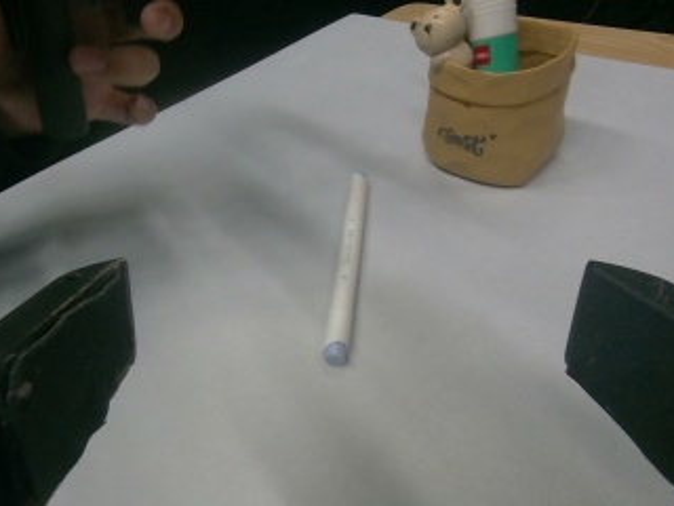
- Euclidean distance the glue stick located at (493,24) to the small tan pouch located at (500,102): 43 millimetres
- camera-nearest of point (211,241) and the glue stick located at (493,24): the glue stick located at (493,24)
- sensor-to-white pen located at (346,266) distance: 259 millimetres
- the small tan pouch located at (500,102) z-depth: 253 millimetres
